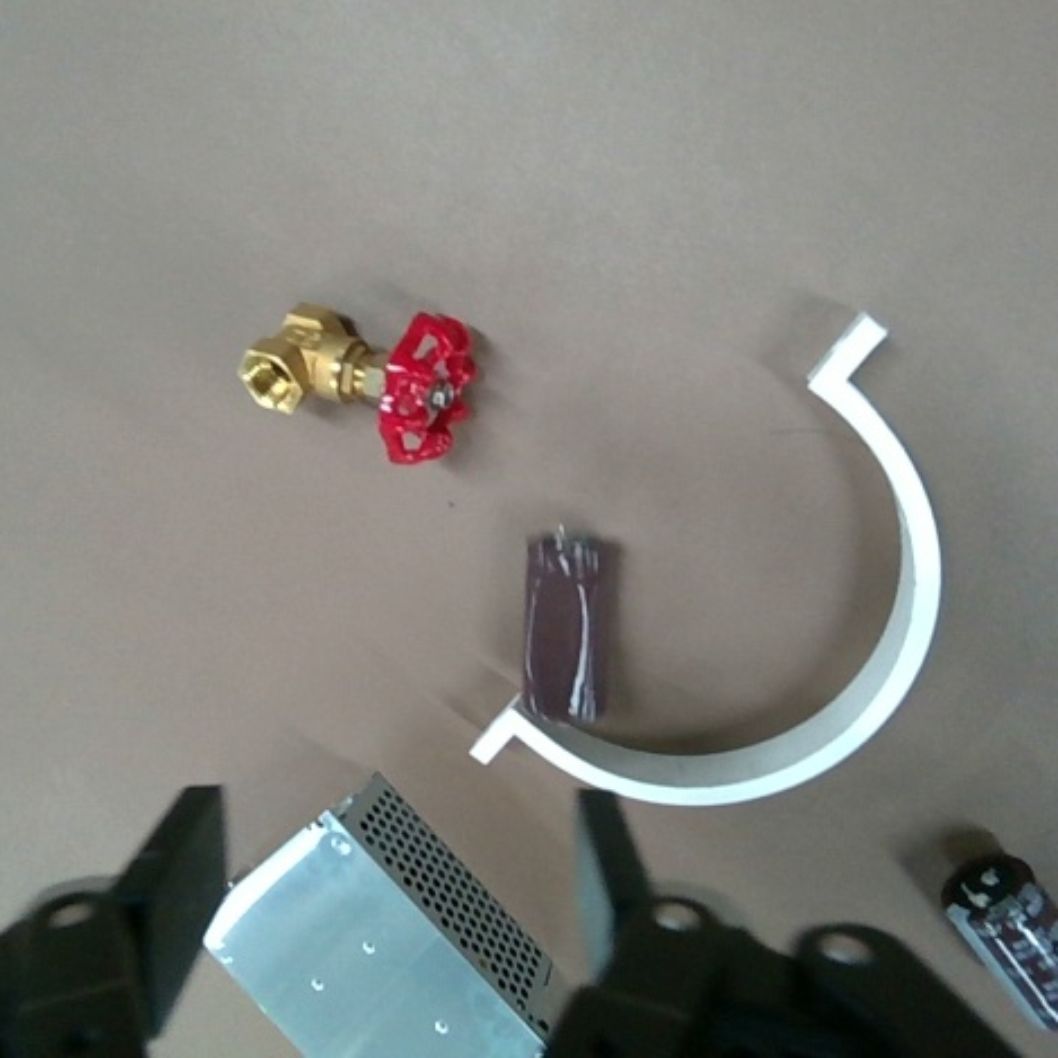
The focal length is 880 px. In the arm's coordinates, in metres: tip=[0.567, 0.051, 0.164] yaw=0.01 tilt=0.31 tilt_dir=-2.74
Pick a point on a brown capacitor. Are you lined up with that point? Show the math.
Brown capacitor: at (569, 628)
Spot straight below the gripper: (545, 617)
Gap right in the picture ≈ 0.009 m
Gap up in the picture ≈ -0.003 m
Picture right, in the arm's axes = (cos(yaw), sin(yaw)) = (cos(0.01), sin(0.01)) = (1.000, 0.010)
Picture up, in the arm's axes = (-sin(yaw), cos(yaw)) = (-0.010, 1.000)
Move = gap right * picture right + gap up * picture up = 0.009 * (1.000, 0.010) + (-0.003) * (-0.010, 1.000) = (0.009, -0.003) m
New position = tip + move = (0.567, 0.051) + (0.009, -0.003) = (0.576, 0.048) m
Distance to move = sqrt(0.009^2 + (-0.003)^2) = 0.009 m
Lined up (within 0.02 m)? 0.009 < 0.02, so yes
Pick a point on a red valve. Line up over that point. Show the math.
Red valve: at (411, 389)
Spot straight below the gripper: (545, 617)
Gap right in the picture ≈ -0.037 m
Gap up in the picture ≈ 0.080 m
Picture right, in the arm's axes = (cos(yaw), sin(yaw)) = (cos(0.01), sin(0.01)) = (1.000, 0.010)
Picture up, in the arm's axes = (-sin(yaw), cos(yaw)) = (-0.010, 1.000)
Move = gap right * picture right + gap up * picture up = -0.037 * (1.000, 0.010) + 0.080 * (-0.010, 1.000) = (-0.038, 0.080) m
New position = tip + move = (0.567, 0.051) + (-0.038, 0.080) = (0.529, 0.131) m
Distance to move = sqrt((-0.038)^2 + 0.080^2) = 0.089 m
Lined up before the move (within 0.02 m)? 0.089 >= 0.02, so no
